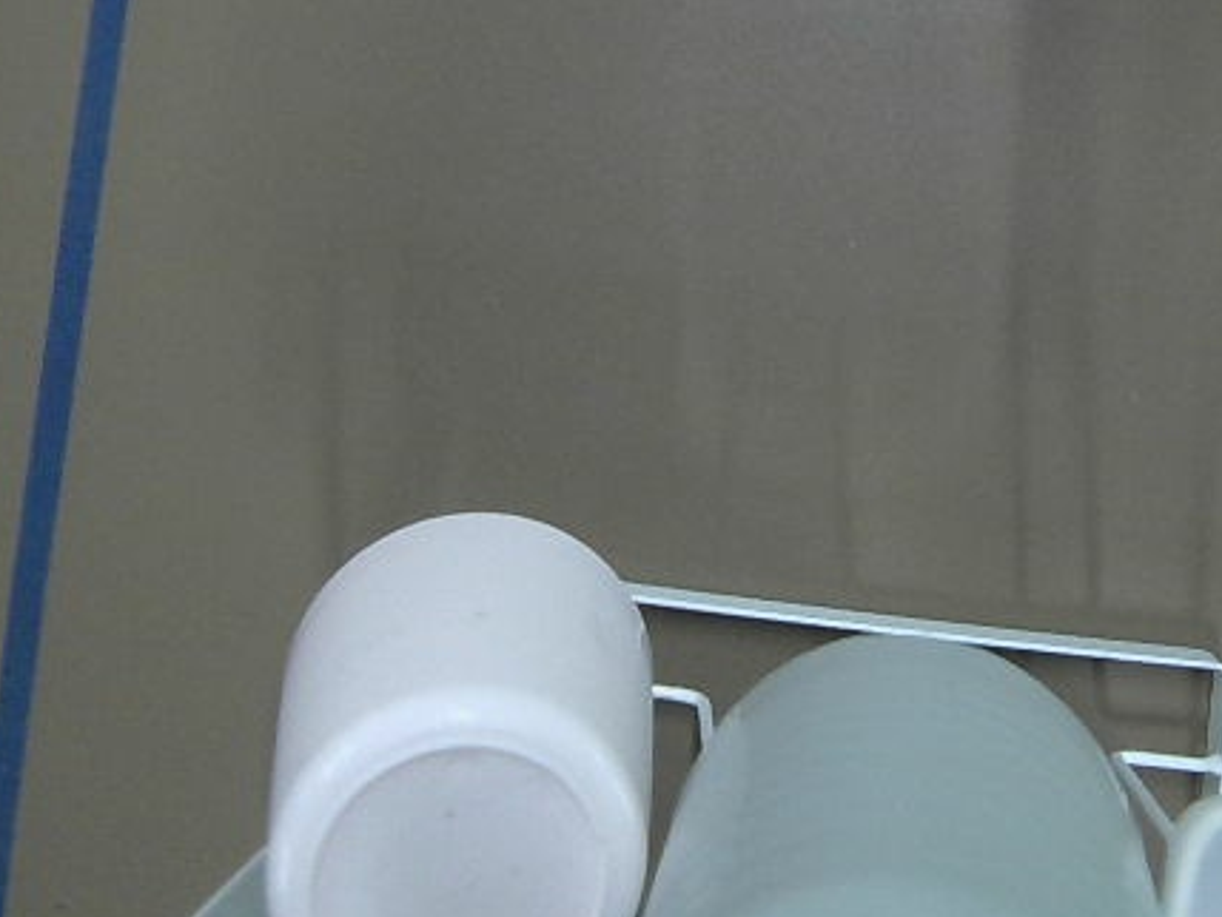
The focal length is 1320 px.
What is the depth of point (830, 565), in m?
0.354
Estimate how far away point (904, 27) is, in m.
0.358
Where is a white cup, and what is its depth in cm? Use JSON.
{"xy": [465, 719], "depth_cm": 19.9}
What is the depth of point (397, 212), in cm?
35.9
